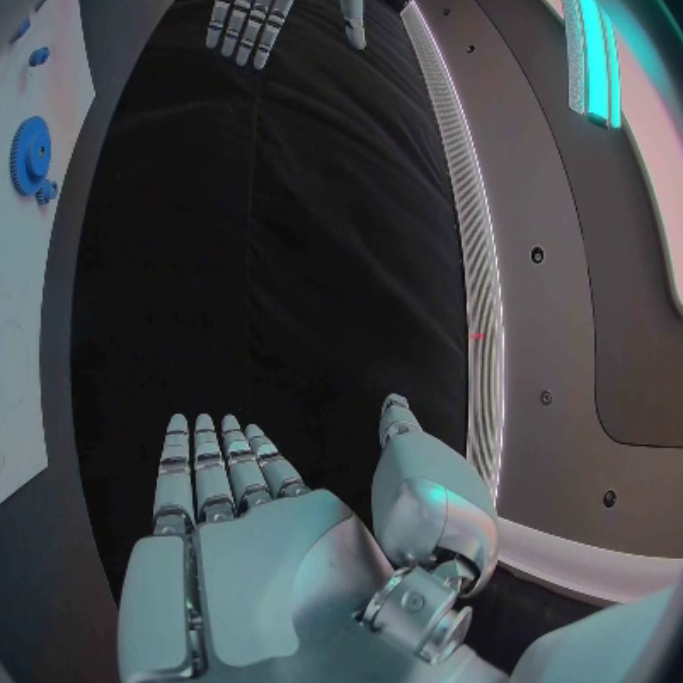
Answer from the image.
Give me the range from the camera to the surface at [511, 302]. In centimeters, please.
Approx. 118.6 centimetres
Give me the range from the camera to the surface at [179, 292]. In centimeters, please.
Approx. 47.7 centimetres
Give me the range from the camera to the surface at [511, 297]. In centimeters, please.
Approx. 118.9 centimetres
Give me the range from the camera to the surface at [479, 215]. In centimeters, please.
Approx. 133.4 centimetres
Give me the range from the camera to the surface at [310, 232]. In centimeters, please.
Approx. 71.7 centimetres
Give me the range from the camera to the surface at [256, 286]. In centimeters, please.
Approx. 60.3 centimetres
How far does the surface at [336, 229] lie from the point of view of this shot? In centimeters, please.
Approx. 78.0 centimetres
